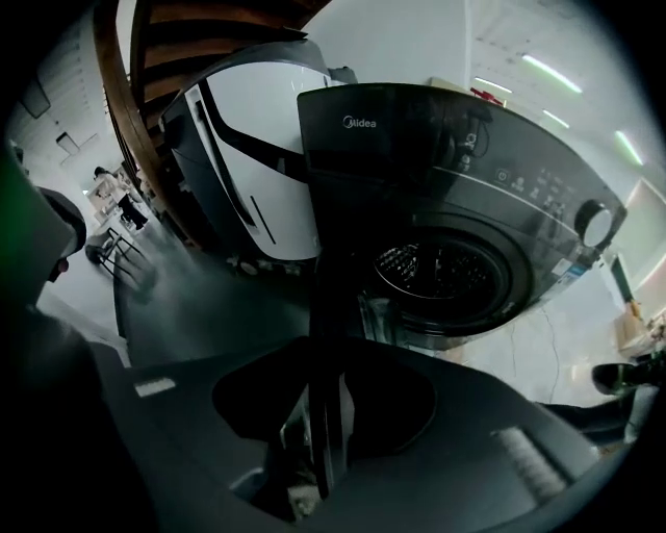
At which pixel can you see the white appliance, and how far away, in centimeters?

(244, 156), 39.5 centimeters

